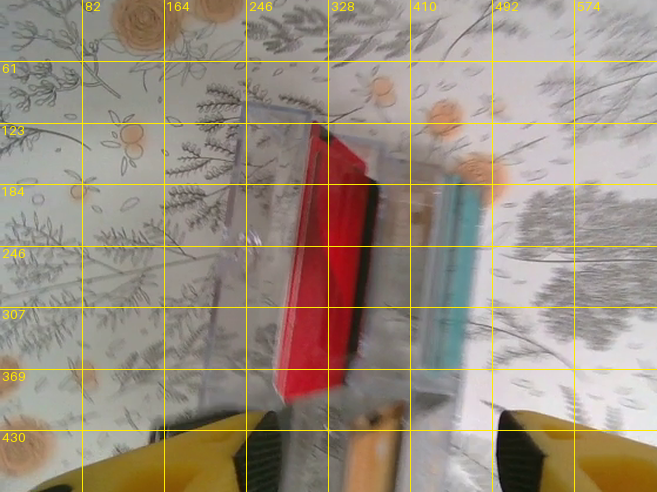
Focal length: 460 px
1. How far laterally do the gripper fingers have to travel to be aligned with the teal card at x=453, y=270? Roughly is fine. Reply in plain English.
The side offset from the fingertips to the teal card at x=453, y=270 works out to 3 cm to the right.
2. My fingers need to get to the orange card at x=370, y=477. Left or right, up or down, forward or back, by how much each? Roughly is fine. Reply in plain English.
Seen from the gripper's frame, the fingertips reach the orange card at x=370, y=477 by moving 1 cm to the left, 7 cm down and 5 cm forward.
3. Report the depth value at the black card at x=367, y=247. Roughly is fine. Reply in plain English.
The range from the camera to the black card at x=367, y=247 is 19 cm.
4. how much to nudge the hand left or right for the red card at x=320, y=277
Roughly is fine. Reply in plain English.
To be in line with the red card at x=320, y=277, the fingertips should slide 2 cm to the left.
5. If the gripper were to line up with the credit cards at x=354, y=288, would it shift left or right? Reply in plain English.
The lateral correction needed for the credit cards at x=354, y=288 is to the left.
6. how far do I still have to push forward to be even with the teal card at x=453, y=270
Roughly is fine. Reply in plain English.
To be level with the teal card at x=453, y=270, the gripper must still advance 11 cm.
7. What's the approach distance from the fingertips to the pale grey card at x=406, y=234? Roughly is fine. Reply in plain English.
Depth-wise, along the approach, the pale grey card at x=406, y=234 lies in front of the fingers by 14 cm.
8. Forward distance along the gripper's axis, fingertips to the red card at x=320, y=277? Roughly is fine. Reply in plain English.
The forward offset of the red card at x=320, y=277 from the gripper's fingertips along the approach axis is 7 cm.
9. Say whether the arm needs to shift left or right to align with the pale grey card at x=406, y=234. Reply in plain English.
For alignment with the pale grey card at x=406, y=234, the direction of travel is right.
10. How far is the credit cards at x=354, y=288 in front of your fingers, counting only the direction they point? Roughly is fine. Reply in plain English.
The axial distance from the jaws to the credit cards at x=354, y=288 is 9 cm.
